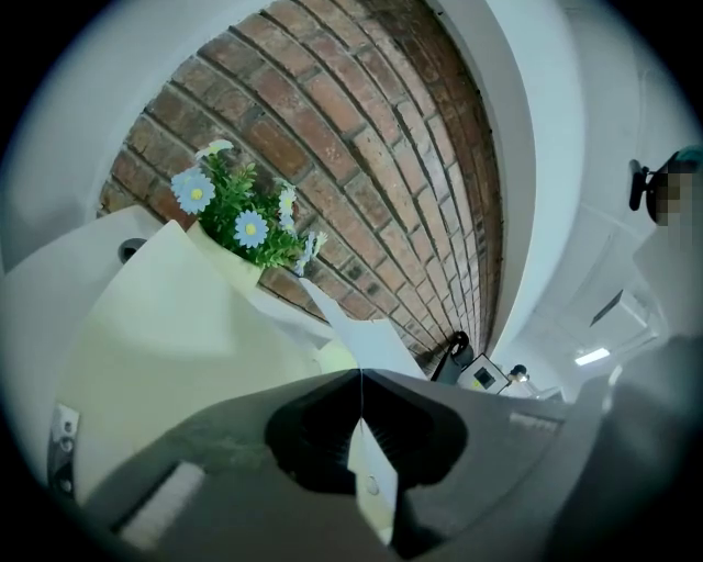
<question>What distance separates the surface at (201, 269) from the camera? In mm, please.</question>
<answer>approx. 149 millimetres</answer>
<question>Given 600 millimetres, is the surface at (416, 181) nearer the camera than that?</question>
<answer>yes</answer>
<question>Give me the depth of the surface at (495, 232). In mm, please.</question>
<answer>approx. 523 millimetres</answer>
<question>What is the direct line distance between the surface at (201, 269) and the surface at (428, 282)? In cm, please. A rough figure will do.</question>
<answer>approx. 55 centimetres</answer>
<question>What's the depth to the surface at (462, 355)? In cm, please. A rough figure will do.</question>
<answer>approx. 80 centimetres</answer>
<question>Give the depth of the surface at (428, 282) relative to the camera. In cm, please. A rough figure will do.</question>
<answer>approx. 51 centimetres</answer>
